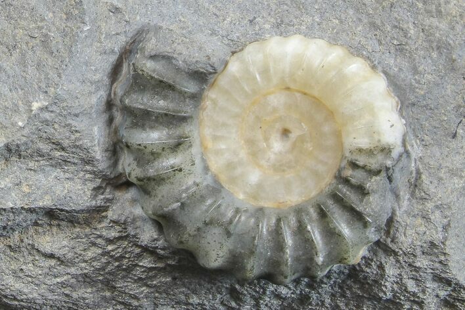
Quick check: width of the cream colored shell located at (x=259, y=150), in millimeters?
21 mm
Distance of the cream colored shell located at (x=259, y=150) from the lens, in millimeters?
77 mm
